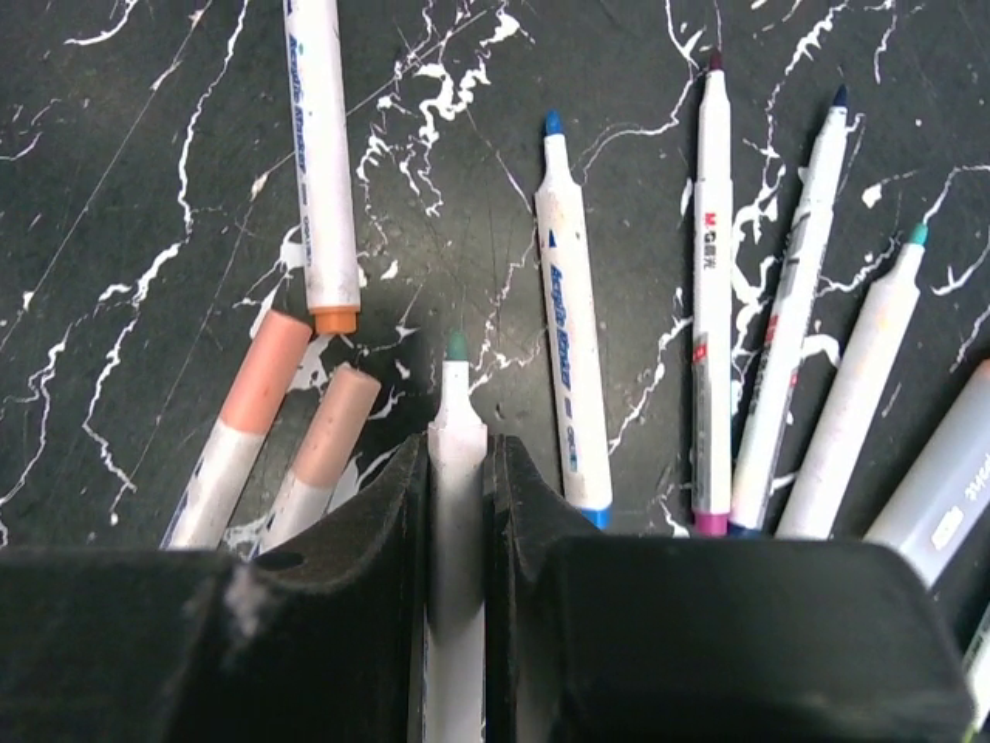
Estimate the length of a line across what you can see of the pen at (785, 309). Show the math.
True size ~ 1.0 cm
Endpoints: (772, 306), (809, 315)
Apparent size = sqrt((809 - 772)**2 + (315 - 306)**2) = 38 px
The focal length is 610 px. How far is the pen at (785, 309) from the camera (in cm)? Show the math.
Distance from the camera = focal length * true size / apparent size = 610 * 1.0 / 38 = 16.1 cm
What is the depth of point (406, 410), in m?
0.165
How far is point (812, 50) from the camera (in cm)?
17.3
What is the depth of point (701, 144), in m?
0.166
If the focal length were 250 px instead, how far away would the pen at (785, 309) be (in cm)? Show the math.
Distance from the camera = focal length * true size / apparent size = 250 * 1.0 / 38 = 6.6 cm
